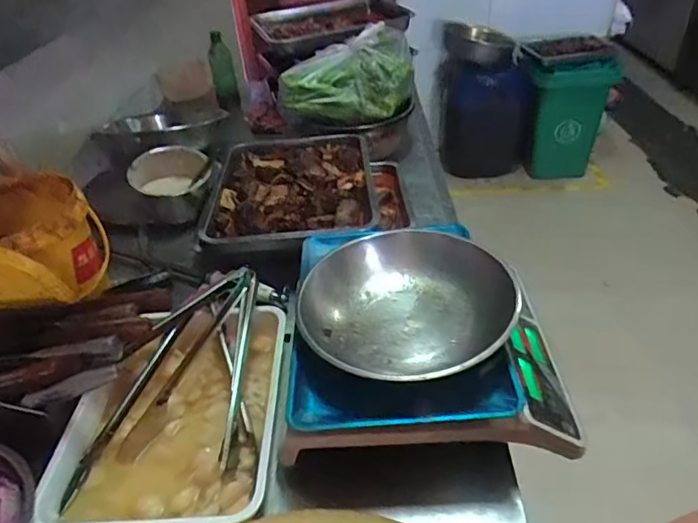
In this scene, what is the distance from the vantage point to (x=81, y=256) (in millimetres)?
774

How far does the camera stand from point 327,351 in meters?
0.56

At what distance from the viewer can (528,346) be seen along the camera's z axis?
0.65 meters

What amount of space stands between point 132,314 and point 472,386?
1.380ft

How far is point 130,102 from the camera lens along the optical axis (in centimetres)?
142.7

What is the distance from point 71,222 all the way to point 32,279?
100mm

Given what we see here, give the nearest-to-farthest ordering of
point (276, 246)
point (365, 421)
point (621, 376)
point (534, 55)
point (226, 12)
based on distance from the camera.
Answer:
point (365, 421), point (276, 246), point (226, 12), point (534, 55), point (621, 376)

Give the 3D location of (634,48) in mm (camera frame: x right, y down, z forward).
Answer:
(1248, -934, 2286)

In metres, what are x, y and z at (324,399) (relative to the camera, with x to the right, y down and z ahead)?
(-0.027, 0.151, 0.572)

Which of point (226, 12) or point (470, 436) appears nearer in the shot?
point (470, 436)

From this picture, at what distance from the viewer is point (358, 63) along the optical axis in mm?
993

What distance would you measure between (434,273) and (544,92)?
5.604 ft

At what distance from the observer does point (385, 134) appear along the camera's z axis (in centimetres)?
113.9

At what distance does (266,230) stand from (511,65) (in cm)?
141.7

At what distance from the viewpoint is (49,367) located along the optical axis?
1.971 feet

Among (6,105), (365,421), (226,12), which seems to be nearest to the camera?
(365,421)

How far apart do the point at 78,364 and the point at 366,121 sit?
741 millimetres

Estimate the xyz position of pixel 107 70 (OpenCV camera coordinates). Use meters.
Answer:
(-0.642, -0.507, 1.390)

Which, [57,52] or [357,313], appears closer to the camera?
[357,313]

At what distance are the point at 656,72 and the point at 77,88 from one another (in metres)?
2.29

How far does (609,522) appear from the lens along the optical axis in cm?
143.1

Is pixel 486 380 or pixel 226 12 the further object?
pixel 226 12

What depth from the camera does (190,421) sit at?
2.096ft
